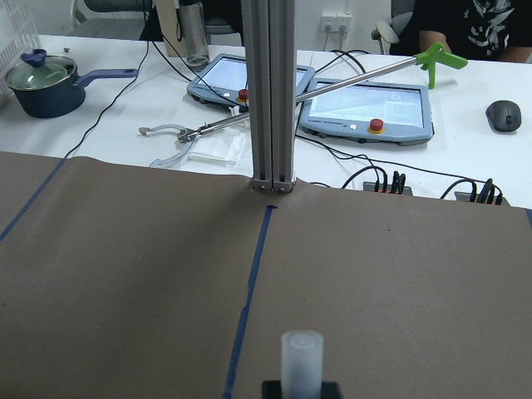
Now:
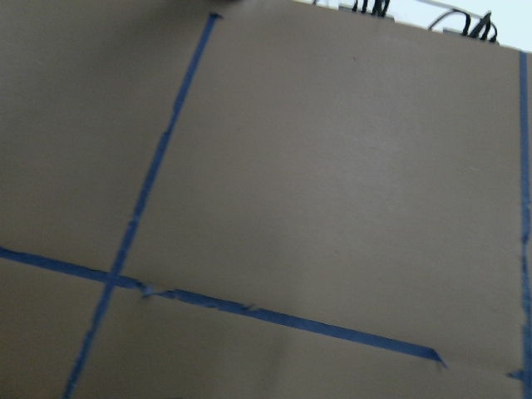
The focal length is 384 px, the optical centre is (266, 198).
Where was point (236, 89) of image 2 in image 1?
[297, 265]
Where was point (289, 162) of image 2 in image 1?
[352, 326]
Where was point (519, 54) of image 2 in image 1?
[526, 211]
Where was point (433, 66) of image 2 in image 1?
[456, 230]
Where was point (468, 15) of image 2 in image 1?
[473, 181]
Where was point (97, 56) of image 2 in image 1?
[183, 248]
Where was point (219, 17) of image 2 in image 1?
[275, 207]
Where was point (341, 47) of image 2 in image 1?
[376, 222]
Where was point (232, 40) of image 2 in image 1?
[287, 225]
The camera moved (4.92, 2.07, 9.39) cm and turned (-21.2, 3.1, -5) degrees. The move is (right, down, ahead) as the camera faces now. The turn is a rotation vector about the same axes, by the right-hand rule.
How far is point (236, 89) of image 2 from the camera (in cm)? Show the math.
Match in image 1: (297, 265)
Lens distortion: small
With the camera's turn undone = (297, 265) rotated by (21.2, -3.1, 5) degrees = (276, 123)
Shift in x = 276 - 236 = 40 px
Pixels from centre = 276 - 266 = 10 px
Depth = (focal length × move right - pixels from centre × move ahead) / shift = (384 × 4.92 - 10 × 9.39) / 40 = (1889.28 - 93.9) / 40 = 1795.38 / 40 = 44.9 cm
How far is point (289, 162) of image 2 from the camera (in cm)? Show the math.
Match in image 1: (352, 326)
Lens distortion: small
With the camera's turn undone = (352, 326) rotated by (21.2, -3.1, 5) degrees = (322, 185)
Shift in x = 322 - 289 = 33 px
Pixels from centre = 322 - 266 = 56 px
Depth = (focal length × move right - pixels from centre × move ahead) / shift = (384 × 4.92 - 56 × 9.39) / 33 = (1889.28 - 525.84) / 33 = 1363.44 / 33 = 41.3 cm
